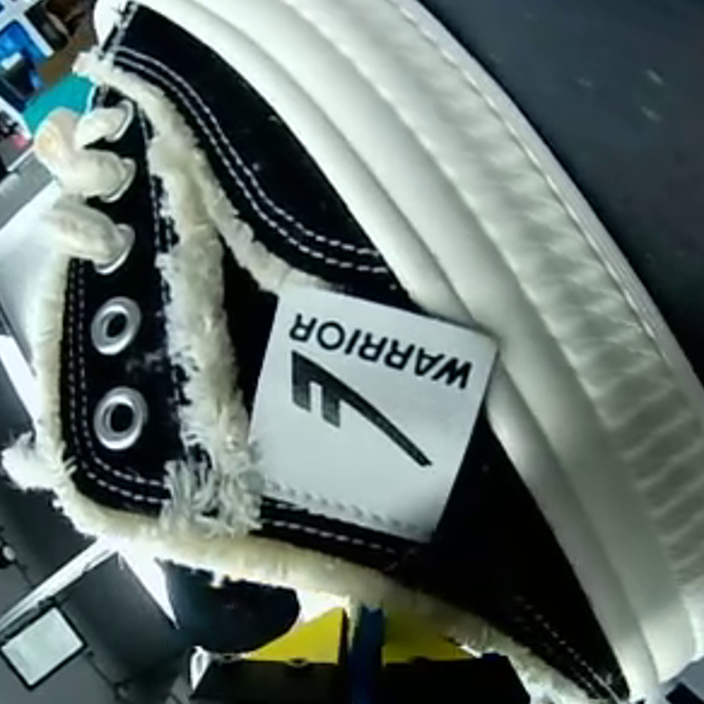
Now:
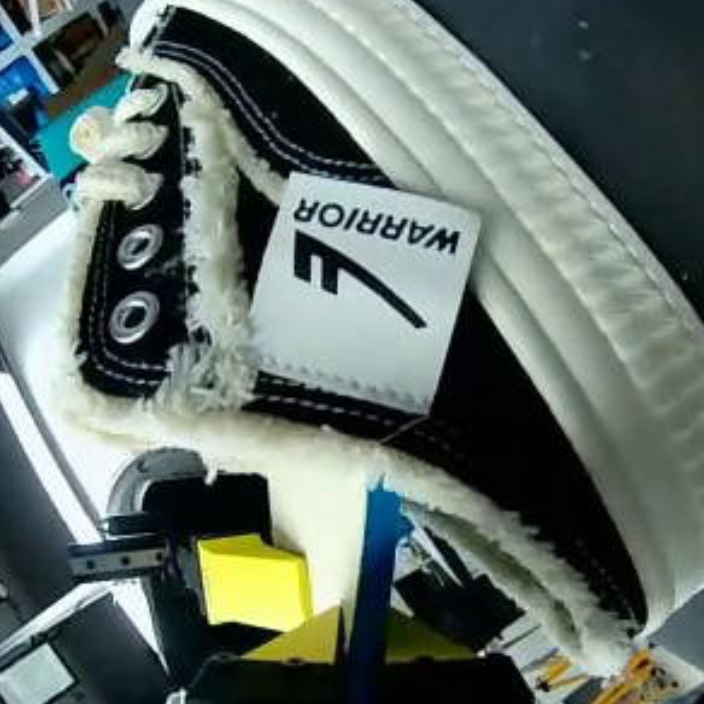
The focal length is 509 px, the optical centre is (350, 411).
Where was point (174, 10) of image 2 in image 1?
[136, 8]
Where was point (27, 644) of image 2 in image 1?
[36, 610]
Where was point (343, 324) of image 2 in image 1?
[346, 455]
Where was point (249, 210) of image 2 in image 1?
[236, 292]
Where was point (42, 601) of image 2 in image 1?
[50, 561]
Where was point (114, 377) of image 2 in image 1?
[109, 488]
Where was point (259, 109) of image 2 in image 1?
[238, 155]
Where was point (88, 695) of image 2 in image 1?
[97, 655]
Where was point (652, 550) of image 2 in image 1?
[636, 649]
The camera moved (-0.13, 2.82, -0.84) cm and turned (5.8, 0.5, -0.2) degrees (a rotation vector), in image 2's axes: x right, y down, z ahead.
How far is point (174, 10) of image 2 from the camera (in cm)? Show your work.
Match in image 1: (136, 8)
Lens distortion: too large to triangulate
Estimated depth ~ 10.8 cm
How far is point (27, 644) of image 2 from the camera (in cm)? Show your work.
Match in image 1: (36, 610)
Lens distortion: too large to triangulate
Estimated depth ~ 129.5 cm
